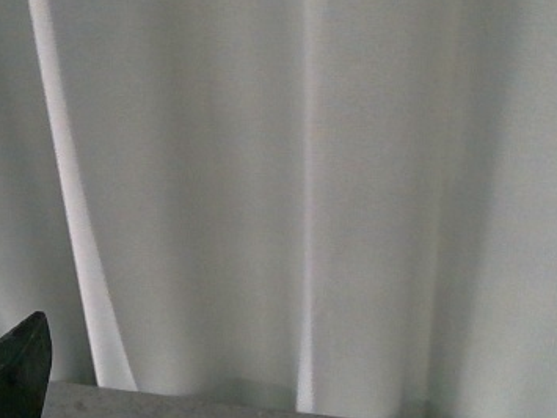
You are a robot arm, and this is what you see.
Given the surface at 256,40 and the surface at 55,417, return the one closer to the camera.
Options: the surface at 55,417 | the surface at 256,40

the surface at 256,40

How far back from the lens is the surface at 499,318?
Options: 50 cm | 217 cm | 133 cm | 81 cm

50 cm

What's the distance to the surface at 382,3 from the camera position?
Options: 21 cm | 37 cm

37 cm

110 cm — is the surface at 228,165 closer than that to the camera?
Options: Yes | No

Yes

